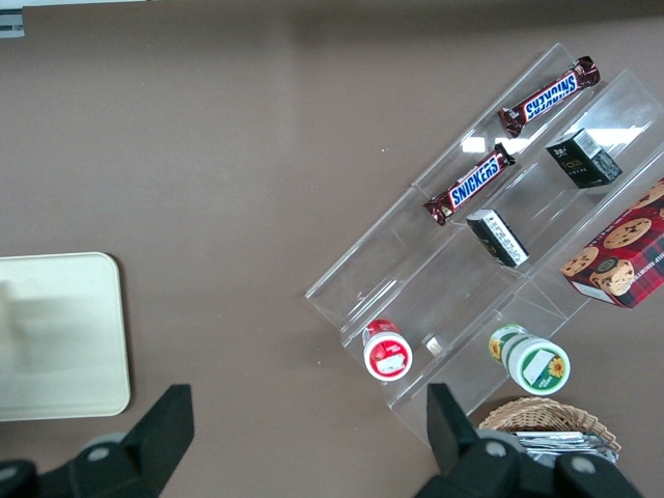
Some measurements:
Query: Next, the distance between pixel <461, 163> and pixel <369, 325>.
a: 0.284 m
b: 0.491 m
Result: a
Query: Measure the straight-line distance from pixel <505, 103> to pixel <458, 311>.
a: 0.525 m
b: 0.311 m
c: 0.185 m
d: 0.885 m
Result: b
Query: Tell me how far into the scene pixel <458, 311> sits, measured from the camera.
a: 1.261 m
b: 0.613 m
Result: b
